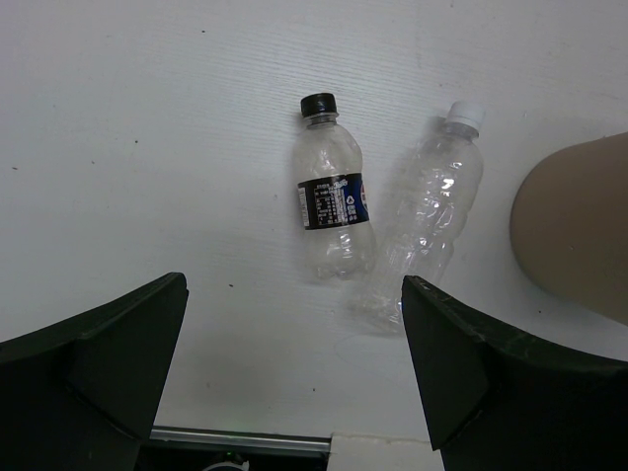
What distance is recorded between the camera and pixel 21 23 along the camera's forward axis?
1.064 ft

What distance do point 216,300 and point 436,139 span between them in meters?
0.251

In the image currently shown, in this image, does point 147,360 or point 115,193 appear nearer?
point 147,360

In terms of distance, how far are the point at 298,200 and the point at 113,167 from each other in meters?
0.171

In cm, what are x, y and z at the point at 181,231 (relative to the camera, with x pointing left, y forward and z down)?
(12.3, 35.7, -0.4)

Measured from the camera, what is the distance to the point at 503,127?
1.261 ft

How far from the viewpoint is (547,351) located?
76 mm

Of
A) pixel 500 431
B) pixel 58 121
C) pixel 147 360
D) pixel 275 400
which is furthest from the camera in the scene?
pixel 275 400

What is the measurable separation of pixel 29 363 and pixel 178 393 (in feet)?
1.126

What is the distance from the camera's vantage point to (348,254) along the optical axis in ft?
1.061

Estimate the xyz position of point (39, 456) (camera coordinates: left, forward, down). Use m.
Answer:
(0.052, 0.071, 0.042)

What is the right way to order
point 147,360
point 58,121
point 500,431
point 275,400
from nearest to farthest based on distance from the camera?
1. point 500,431
2. point 147,360
3. point 58,121
4. point 275,400

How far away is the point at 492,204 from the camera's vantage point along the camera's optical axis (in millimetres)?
391

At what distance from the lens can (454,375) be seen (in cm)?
9.6

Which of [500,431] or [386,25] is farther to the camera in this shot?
[386,25]

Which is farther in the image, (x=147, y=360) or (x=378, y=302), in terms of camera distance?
(x=378, y=302)

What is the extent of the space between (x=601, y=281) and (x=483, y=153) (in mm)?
159

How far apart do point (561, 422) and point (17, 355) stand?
0.304 ft

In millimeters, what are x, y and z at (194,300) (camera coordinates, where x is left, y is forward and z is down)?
(114, 365, 62)

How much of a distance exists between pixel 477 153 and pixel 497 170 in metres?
0.064

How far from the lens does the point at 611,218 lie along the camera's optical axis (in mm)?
267

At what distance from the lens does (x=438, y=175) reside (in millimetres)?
329

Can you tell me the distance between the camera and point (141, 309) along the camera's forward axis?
0.110 m
